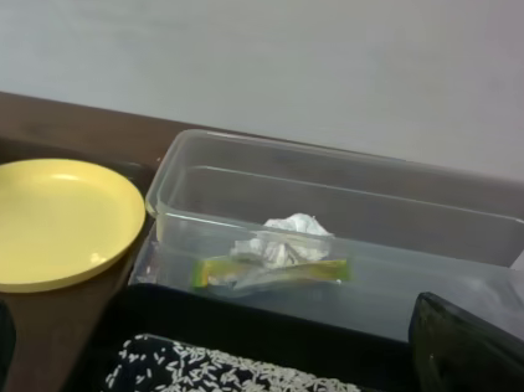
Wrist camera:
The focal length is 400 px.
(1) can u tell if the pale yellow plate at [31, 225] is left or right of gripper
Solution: left
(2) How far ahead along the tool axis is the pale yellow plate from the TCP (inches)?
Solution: 9.7
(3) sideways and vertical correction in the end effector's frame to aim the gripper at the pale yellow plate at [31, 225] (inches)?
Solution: left 6.3 / down 4.5
